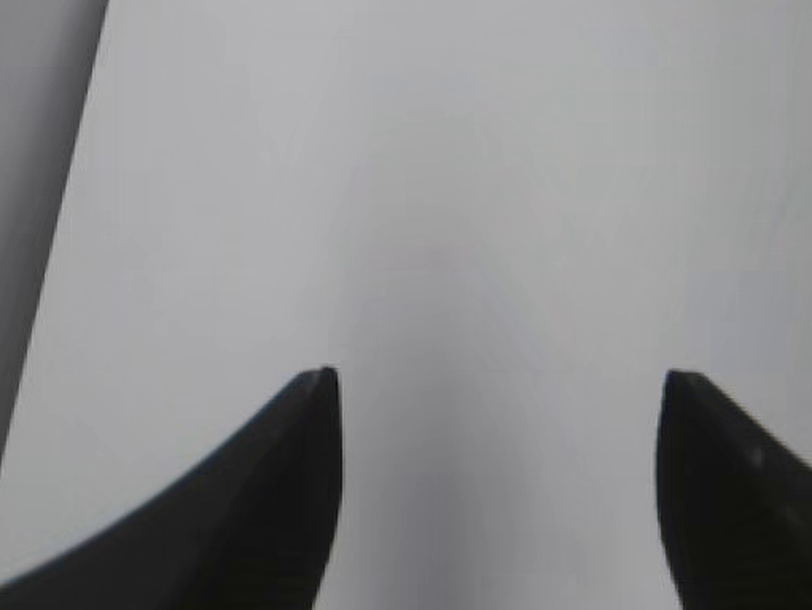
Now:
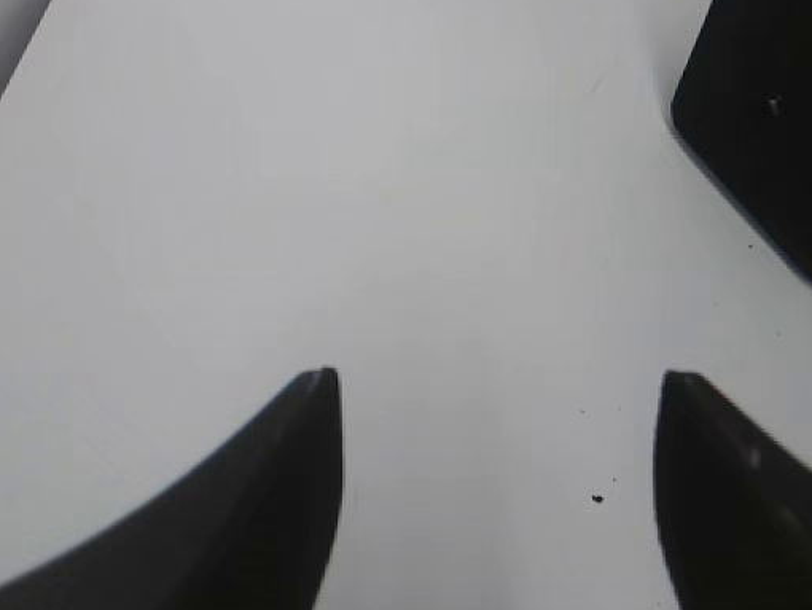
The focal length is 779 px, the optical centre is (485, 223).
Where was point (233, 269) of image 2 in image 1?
hidden
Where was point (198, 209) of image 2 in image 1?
hidden
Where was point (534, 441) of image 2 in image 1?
out of view
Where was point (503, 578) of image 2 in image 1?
out of view
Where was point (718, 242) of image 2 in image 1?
out of view
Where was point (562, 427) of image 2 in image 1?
out of view
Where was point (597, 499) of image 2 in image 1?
out of view
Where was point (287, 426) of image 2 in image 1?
on the gripper
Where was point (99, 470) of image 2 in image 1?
out of view
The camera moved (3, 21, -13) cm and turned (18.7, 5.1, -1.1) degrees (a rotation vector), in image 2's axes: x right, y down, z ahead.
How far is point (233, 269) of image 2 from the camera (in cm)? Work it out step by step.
In image 1: hidden, so can't triangulate
Depth ≈ 41.5 cm
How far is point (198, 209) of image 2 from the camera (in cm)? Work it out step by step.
In image 1: hidden, so can't triangulate
Depth ≈ 44.5 cm
